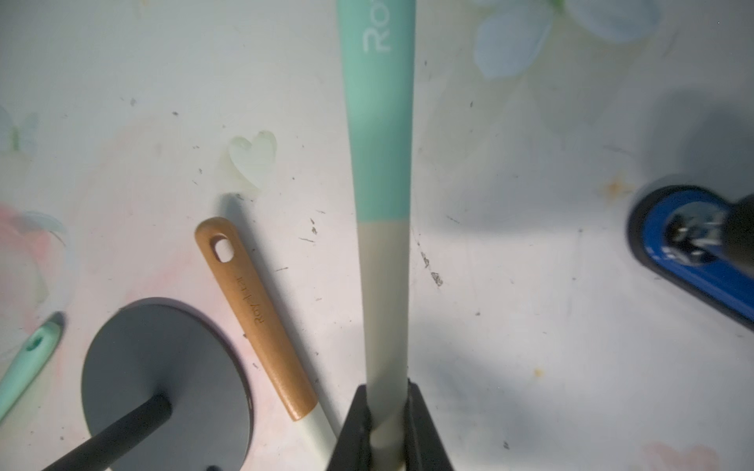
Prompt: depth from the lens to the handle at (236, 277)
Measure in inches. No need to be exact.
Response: The depth of the handle at (236, 277) is 6 in.

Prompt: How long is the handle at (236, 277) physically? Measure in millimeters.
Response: Measured along its longest side, the handle at (236, 277) is about 127 mm.

